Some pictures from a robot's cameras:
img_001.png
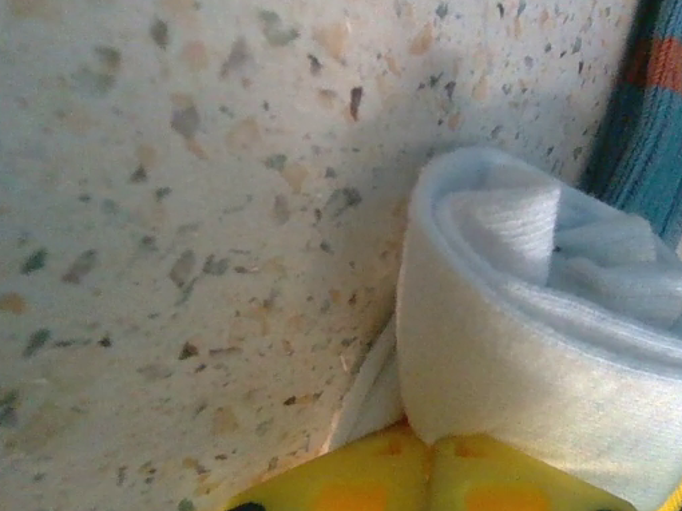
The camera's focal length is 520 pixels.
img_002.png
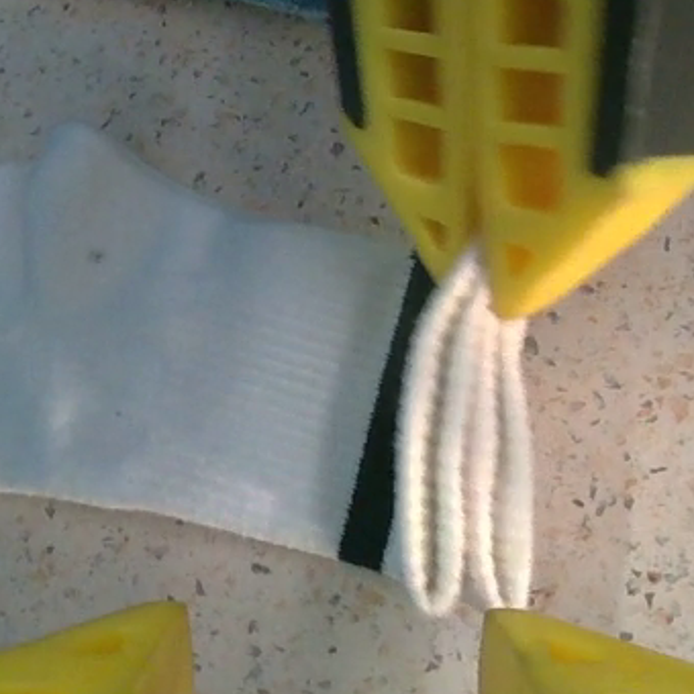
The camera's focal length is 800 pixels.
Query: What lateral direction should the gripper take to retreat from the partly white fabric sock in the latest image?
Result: right
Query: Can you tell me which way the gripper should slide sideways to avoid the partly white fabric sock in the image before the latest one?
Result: left
